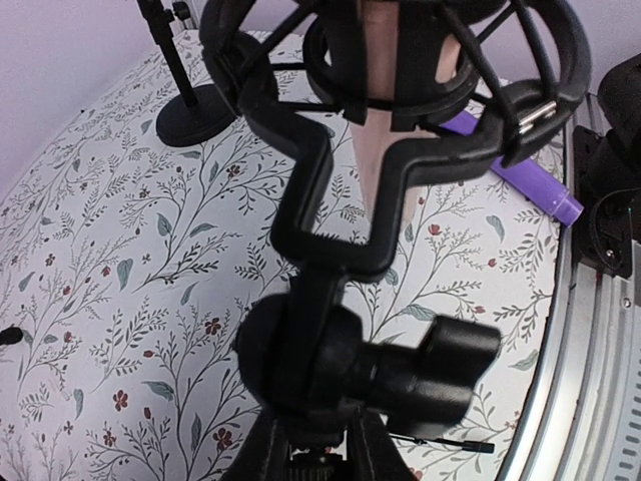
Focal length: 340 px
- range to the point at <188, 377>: 234 mm
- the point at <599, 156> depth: 246 mm
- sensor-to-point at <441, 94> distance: 89 mm
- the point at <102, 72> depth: 503 mm
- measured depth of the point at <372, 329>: 242 mm
